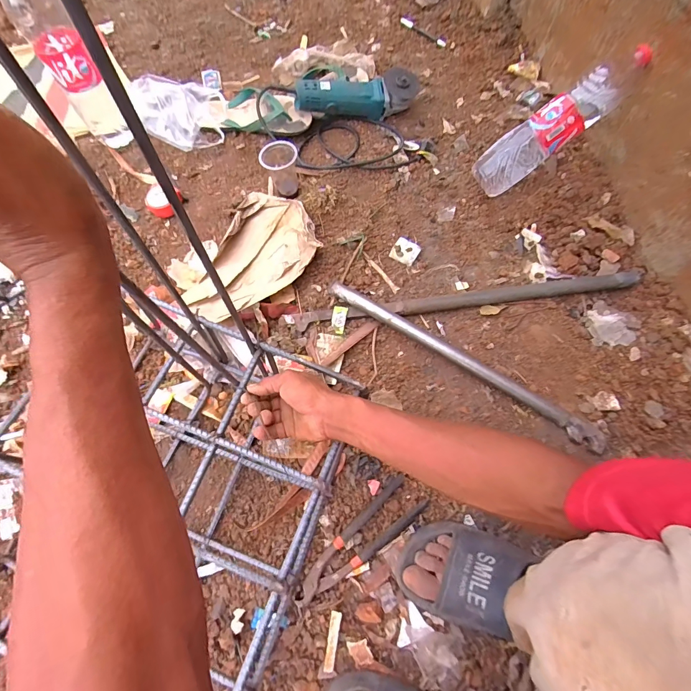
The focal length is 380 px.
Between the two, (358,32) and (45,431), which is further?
(358,32)

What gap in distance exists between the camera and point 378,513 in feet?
1.828

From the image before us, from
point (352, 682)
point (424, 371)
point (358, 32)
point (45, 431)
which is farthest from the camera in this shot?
point (358, 32)

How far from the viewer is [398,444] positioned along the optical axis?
1.287 ft

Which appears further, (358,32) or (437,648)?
(358,32)

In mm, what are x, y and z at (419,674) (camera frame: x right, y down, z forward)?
(96, 426, 489)

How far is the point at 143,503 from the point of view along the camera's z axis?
0.179 m

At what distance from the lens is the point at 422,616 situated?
0.509 m

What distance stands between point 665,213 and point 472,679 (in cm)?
78.6

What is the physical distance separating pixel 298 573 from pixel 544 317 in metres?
0.570

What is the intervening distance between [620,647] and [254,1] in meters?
1.442

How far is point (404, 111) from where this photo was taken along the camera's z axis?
0.870m

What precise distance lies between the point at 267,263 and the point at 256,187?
211mm

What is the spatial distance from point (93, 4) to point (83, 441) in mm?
1429

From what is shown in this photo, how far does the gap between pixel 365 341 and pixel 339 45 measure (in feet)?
2.579

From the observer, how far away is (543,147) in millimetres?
707

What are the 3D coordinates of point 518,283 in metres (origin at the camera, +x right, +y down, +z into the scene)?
(0.319, -0.115, 0.699)

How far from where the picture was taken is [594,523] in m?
0.262

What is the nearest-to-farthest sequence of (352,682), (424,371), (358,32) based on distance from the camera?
(352,682), (424,371), (358,32)

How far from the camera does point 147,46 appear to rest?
0.968 meters

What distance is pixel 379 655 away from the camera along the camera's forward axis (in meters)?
0.500

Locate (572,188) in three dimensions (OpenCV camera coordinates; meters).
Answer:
(0.461, -0.318, 0.767)

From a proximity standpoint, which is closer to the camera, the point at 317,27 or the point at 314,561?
the point at 314,561
